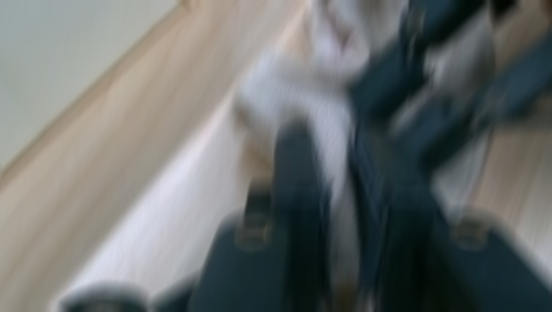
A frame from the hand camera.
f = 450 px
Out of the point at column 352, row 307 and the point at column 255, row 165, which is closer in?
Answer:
the point at column 352, row 307
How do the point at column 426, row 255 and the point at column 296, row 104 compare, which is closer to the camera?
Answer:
the point at column 426, row 255
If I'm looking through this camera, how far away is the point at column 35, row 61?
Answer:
14.0 cm
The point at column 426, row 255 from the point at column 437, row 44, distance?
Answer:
8.0 cm
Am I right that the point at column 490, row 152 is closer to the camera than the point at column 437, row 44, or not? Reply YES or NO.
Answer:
NO
